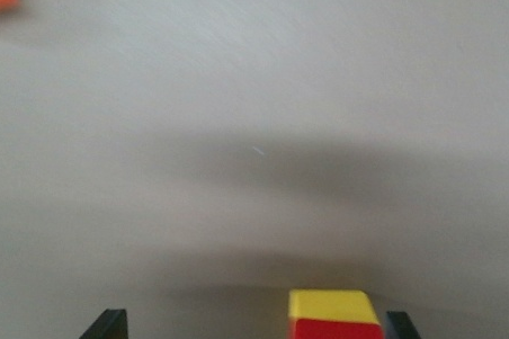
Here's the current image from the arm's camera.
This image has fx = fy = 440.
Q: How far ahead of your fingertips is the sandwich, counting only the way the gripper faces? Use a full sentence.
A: No sandwich in view, so I can't say.
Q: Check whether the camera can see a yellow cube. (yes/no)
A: Yes.
